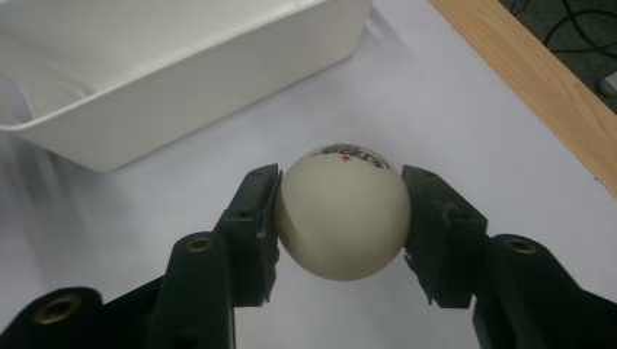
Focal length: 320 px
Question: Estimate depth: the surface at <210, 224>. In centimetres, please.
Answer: 25.4 cm

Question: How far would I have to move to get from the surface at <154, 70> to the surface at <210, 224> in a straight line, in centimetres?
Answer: 12.2 cm

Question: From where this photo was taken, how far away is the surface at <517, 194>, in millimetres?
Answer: 274 mm

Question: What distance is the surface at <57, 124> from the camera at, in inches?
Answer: 7.2 in

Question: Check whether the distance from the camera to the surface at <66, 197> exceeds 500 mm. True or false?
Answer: false

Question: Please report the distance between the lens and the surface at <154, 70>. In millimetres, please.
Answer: 188 mm

